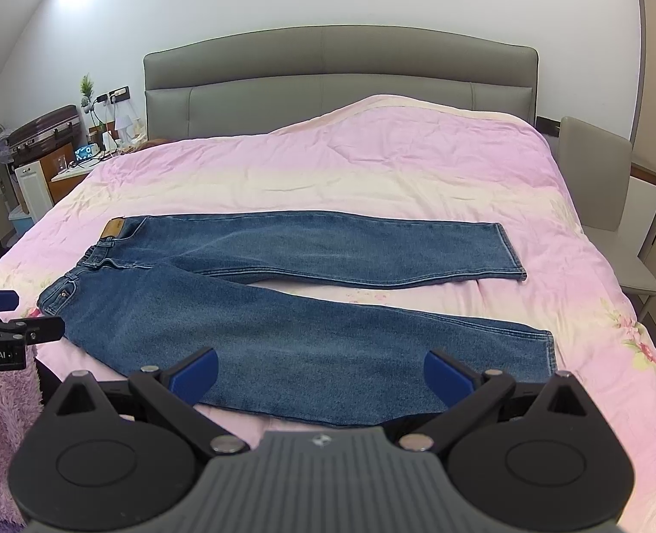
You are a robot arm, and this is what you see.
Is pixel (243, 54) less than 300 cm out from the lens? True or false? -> true
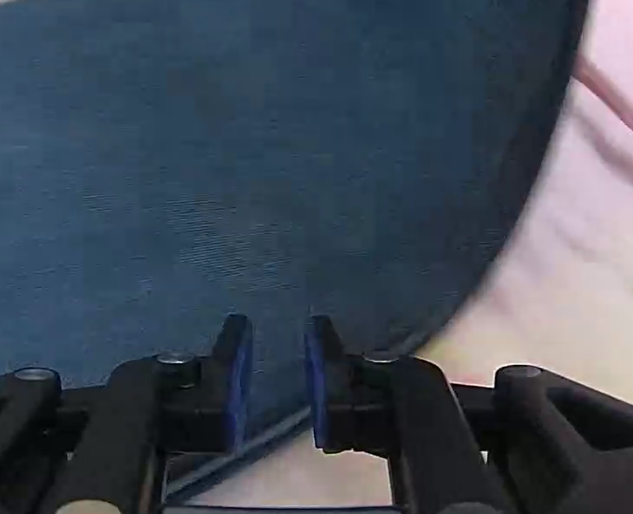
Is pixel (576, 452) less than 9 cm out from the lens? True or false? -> true
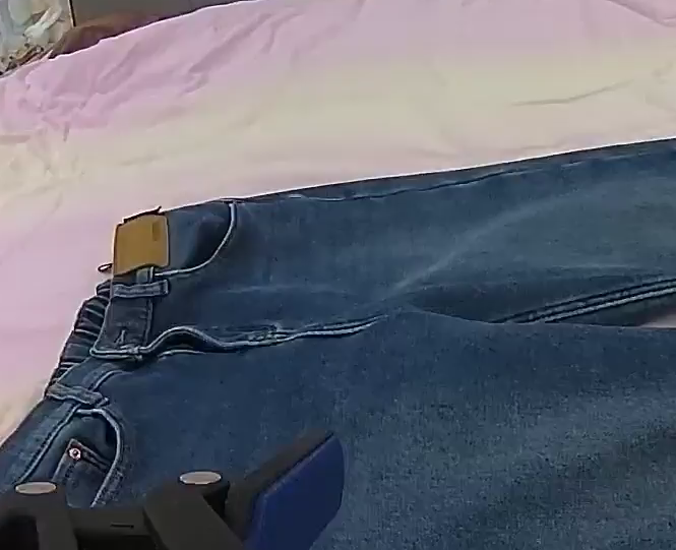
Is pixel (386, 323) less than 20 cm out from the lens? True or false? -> false
